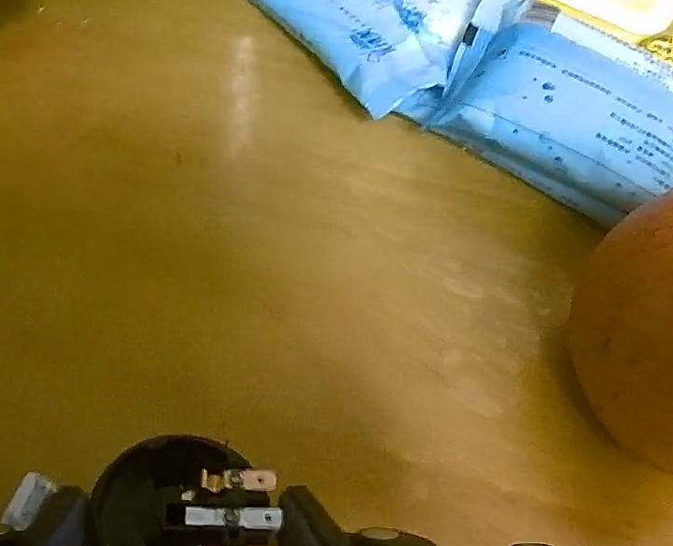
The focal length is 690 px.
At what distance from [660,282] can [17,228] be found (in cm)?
19.2

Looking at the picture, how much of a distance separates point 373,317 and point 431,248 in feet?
0.111

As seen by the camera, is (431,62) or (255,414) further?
(431,62)

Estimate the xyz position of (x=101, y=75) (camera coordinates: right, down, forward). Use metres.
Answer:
(-0.091, -0.081, 0.264)

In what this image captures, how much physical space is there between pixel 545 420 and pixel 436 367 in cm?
3.5

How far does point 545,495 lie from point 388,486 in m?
0.044

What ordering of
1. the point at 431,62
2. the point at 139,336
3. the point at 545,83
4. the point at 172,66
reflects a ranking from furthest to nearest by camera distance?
the point at 172,66 → the point at 431,62 → the point at 545,83 → the point at 139,336

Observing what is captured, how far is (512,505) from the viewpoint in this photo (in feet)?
0.581

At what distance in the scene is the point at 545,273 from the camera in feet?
0.737

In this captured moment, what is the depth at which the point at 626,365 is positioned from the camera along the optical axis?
0.166m

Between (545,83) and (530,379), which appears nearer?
(530,379)

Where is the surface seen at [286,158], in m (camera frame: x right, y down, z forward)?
(-0.017, -0.040, 0.243)

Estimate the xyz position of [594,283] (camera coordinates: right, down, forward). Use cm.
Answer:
(7.0, 0.2, 18.0)

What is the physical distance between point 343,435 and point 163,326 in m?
0.060

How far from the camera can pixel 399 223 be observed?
23.0 centimetres

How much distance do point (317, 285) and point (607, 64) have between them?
0.131 meters

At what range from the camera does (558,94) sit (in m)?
0.224

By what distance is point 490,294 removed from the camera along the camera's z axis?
21.7cm

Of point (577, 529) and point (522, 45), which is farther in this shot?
point (522, 45)

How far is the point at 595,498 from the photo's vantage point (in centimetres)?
18.0

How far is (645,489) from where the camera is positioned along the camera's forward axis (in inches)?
7.21

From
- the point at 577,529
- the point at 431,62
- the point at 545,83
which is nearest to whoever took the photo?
the point at 577,529

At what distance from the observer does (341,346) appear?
200mm
